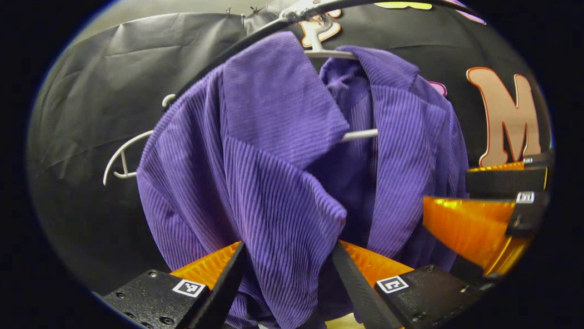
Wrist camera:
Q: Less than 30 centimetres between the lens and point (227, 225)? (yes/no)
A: yes
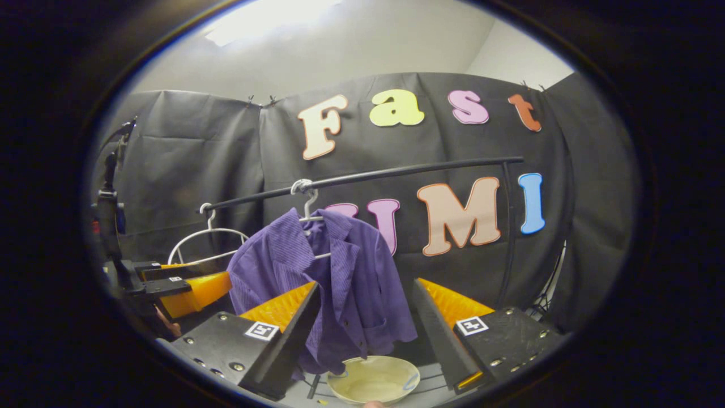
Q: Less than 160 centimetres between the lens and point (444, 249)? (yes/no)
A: yes
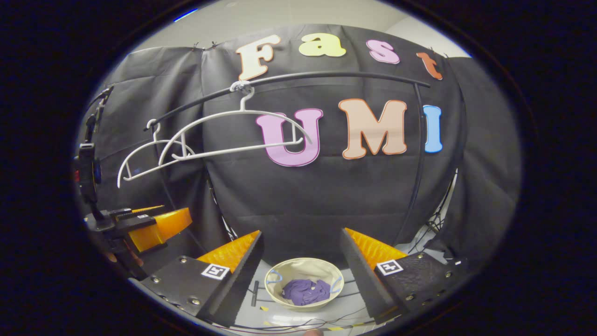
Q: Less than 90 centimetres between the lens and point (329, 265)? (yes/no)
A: yes
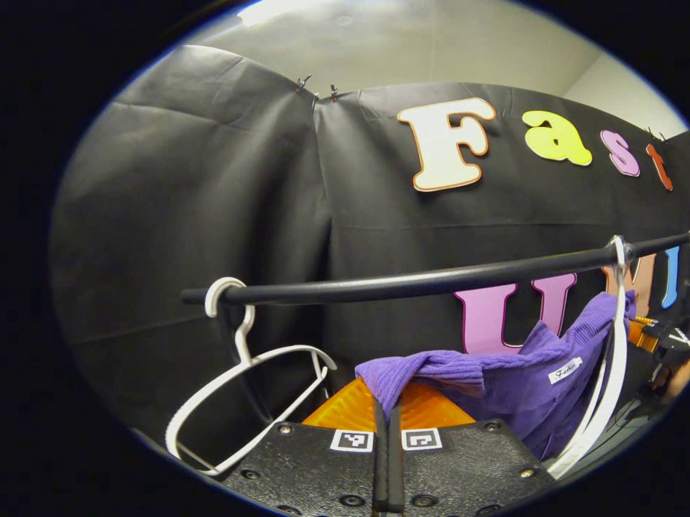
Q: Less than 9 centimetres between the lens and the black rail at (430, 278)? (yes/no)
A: no
